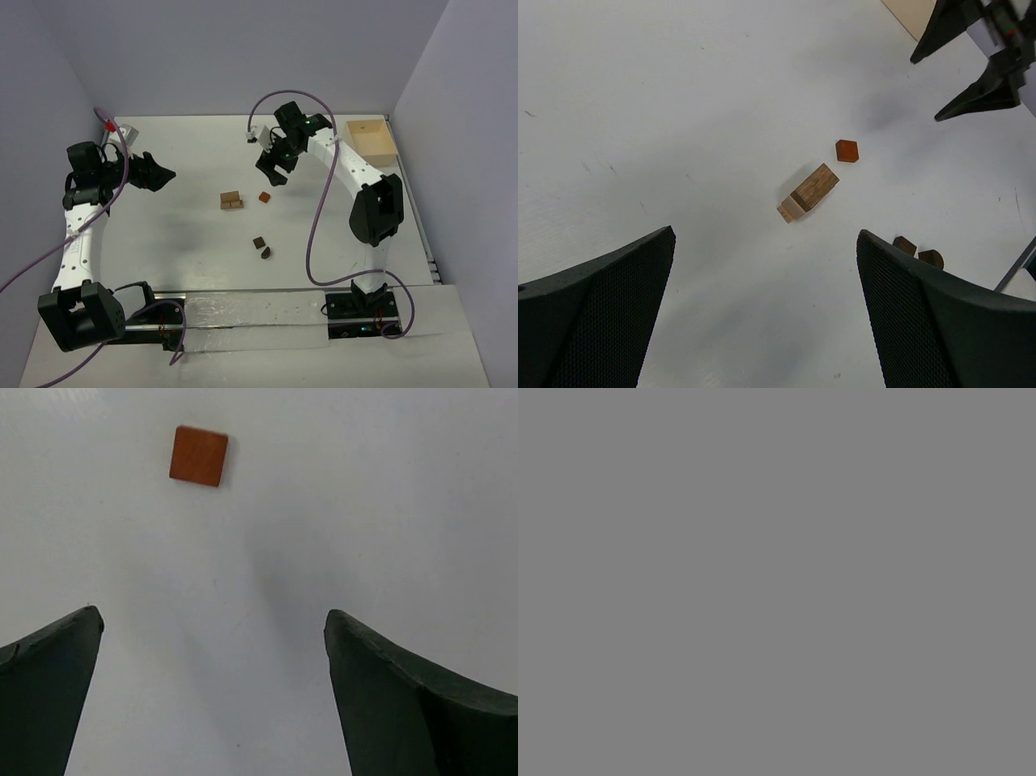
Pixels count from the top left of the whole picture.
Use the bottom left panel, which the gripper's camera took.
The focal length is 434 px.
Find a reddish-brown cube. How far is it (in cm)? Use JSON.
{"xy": [198, 456], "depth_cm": 24.8}
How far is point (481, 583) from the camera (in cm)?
28.8
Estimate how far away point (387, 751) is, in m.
0.090
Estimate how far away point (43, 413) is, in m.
0.253
